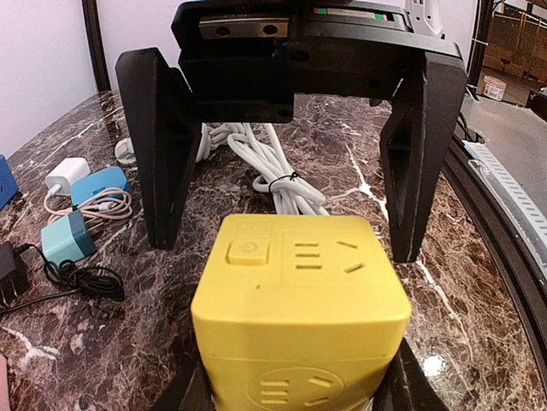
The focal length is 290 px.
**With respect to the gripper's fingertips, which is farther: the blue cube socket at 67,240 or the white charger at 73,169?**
white charger

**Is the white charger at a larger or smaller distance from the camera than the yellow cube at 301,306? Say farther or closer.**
farther

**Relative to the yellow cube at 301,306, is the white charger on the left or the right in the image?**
left

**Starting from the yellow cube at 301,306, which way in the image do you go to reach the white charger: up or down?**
up

